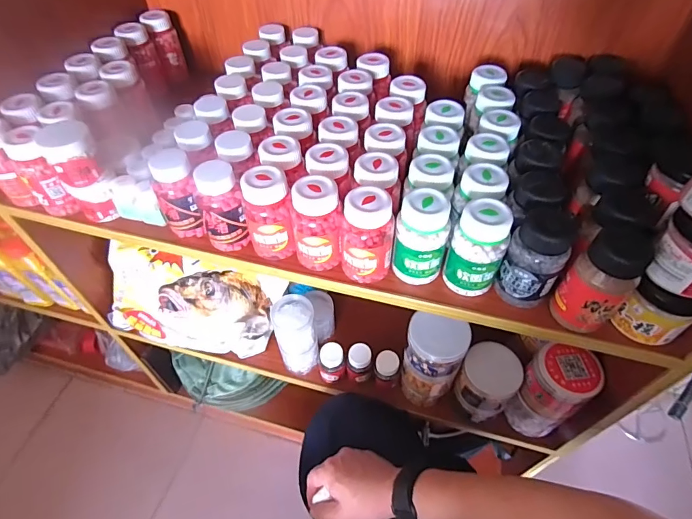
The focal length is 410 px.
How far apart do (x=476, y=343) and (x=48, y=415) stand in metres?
1.19

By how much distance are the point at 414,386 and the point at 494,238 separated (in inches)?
12.96

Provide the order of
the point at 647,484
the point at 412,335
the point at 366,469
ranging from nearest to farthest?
the point at 366,469 → the point at 412,335 → the point at 647,484

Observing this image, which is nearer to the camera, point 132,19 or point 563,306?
point 563,306

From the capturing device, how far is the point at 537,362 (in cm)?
54.8

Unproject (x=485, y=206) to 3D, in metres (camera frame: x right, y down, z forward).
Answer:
(0.130, -0.049, 0.381)

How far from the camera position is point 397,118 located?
0.49 meters

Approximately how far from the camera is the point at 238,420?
100.3 centimetres

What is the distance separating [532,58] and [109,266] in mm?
758

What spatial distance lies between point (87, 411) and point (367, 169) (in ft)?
3.99

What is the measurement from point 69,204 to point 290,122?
0.965 feet

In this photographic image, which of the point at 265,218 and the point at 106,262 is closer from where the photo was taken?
the point at 265,218

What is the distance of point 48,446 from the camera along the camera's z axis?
3.689ft

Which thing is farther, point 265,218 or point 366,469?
point 366,469

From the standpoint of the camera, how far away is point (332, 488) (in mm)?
472

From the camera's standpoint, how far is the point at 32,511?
1054mm

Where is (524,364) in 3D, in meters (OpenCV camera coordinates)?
(0.254, 0.149, 0.582)

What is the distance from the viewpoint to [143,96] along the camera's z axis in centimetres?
58.6

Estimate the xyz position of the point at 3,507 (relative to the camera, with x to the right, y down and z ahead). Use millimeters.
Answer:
(-839, 607, 1016)

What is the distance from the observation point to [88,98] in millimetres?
518

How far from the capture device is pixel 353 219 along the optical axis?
0.40m

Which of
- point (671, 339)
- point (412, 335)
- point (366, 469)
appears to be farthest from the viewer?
point (412, 335)

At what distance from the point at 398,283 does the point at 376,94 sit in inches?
11.27
